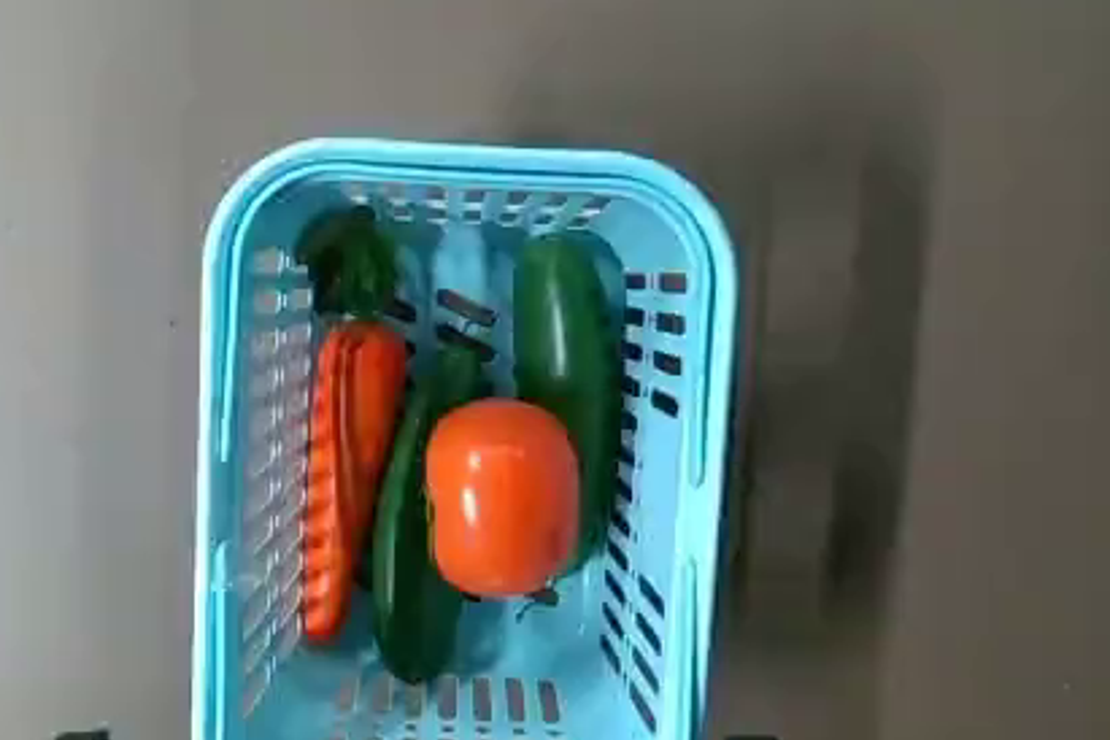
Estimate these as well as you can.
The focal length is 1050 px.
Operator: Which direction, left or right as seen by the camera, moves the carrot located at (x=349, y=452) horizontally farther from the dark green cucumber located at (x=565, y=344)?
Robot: Left
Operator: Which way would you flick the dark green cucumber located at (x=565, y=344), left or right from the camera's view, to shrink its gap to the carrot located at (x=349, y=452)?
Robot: Left
